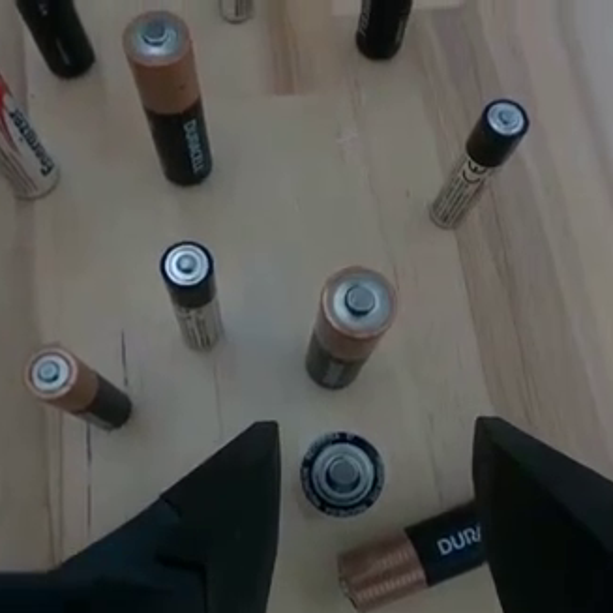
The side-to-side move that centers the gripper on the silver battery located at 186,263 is 3 cm left.
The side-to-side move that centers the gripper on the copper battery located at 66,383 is 5 cm left.
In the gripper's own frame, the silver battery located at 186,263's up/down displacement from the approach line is 3 cm up.
